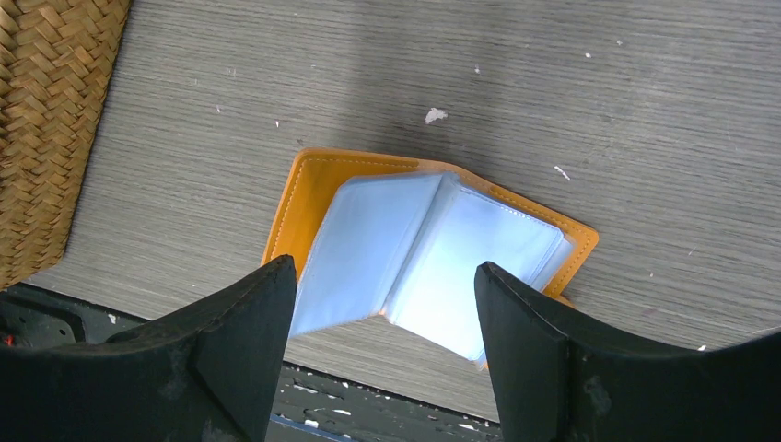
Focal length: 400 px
### does the gripper need to shift left to line up with the woven tray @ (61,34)
Yes or no?
Yes

